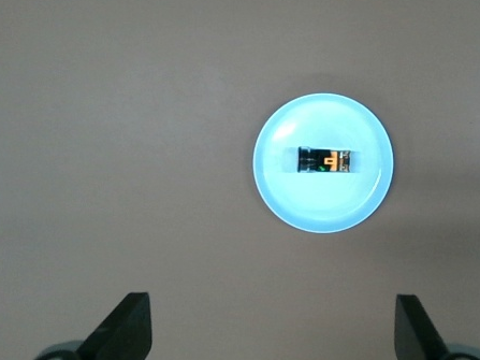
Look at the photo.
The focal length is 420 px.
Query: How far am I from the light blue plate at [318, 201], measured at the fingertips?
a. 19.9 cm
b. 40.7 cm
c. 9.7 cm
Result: b
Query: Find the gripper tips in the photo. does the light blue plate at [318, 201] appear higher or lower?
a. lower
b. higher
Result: b
